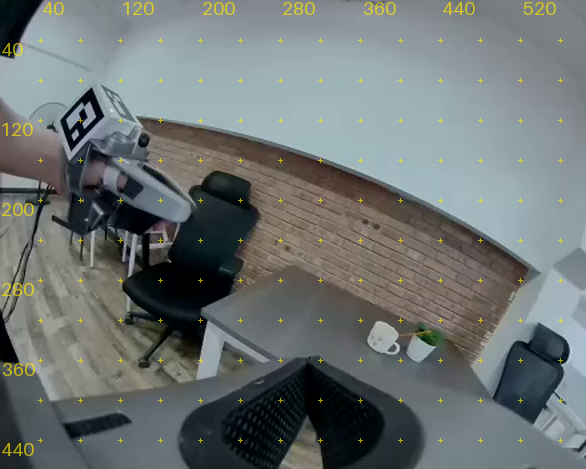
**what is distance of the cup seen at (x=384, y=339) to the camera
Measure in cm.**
62.4 centimetres

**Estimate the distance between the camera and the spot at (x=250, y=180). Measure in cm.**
140.1 centimetres

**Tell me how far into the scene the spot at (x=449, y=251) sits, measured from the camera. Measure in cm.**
99.5 centimetres

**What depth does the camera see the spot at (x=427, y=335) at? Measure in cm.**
64.2 centimetres

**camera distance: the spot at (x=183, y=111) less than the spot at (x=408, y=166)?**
no

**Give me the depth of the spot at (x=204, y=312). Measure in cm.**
54.2 centimetres

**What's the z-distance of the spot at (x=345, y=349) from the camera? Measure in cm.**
59.6 centimetres

